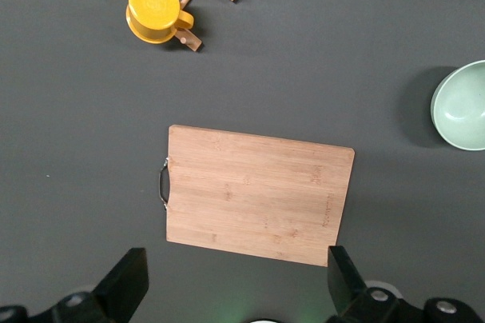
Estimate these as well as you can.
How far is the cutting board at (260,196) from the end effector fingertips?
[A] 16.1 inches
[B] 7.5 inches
A
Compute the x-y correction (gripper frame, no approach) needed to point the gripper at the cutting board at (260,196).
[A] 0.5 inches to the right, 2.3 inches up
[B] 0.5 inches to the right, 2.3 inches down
B
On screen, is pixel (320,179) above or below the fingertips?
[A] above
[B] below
A
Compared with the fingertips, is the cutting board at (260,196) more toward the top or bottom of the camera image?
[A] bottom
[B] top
B
